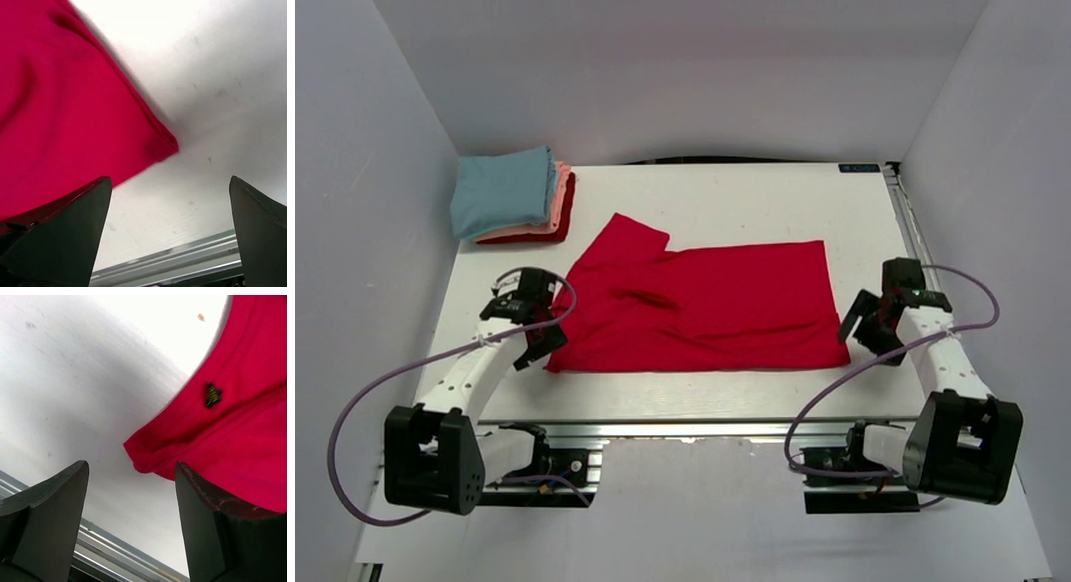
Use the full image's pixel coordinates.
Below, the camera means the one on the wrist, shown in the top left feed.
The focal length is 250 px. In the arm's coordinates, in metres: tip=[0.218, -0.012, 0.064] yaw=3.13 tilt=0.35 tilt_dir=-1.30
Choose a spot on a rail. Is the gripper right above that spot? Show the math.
Rail: pixel (231, 252)
Where the gripper would land: (179, 141)
Gap right in the picture ≈ 0.056 m
Gap up in the picture ≈ -0.136 m
Picture right, in the arm's axes = (cos(yaw), sin(yaw)) = (cos(3.13), sin(3.13)) = (-1.000, 0.012)
Picture up, in the arm's axes = (-sin(yaw), cos(yaw)) = (-0.012, -1.000)
Move = gap right × picture right + gap up × picture up = 0.056 × (-1.000, 0.012) + (-0.136) × (-0.012, -1.000) = (-0.054, 0.137) m
New position = tip + move = (0.218, -0.012) + (-0.054, 0.137) = (0.164, 0.125) m
Distance to move = √((-0.054)² + 0.137²) = 0.147 m
Lined up (within 0.02 m)? 0.147 ≥ 0.02, so no
